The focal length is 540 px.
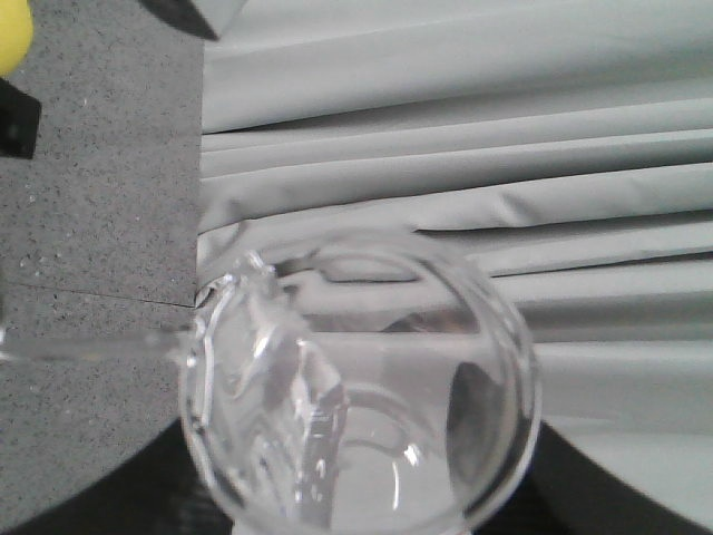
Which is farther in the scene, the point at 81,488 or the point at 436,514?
the point at 81,488

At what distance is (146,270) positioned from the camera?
1.699 feet

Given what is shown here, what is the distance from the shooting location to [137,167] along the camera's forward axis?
512 millimetres

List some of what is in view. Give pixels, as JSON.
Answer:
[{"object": "glass beaker", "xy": [357, 389]}]

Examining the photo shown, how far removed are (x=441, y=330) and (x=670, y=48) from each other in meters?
0.57

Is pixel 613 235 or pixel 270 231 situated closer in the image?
pixel 613 235

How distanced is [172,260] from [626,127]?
1.608 feet

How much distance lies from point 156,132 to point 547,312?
42.6 cm

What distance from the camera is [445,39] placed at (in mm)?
601

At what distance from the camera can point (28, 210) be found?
378 mm

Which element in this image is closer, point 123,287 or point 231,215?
point 123,287

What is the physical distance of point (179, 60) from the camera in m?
0.60

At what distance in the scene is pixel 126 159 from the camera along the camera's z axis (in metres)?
0.49

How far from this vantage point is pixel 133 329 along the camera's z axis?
19.46 inches

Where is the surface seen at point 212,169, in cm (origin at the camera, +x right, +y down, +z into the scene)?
(-17.3, -10.0, 63.6)

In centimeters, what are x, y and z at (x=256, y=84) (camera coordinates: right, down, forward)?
(-12.3, -20.3, 64.6)

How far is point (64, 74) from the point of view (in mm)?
419
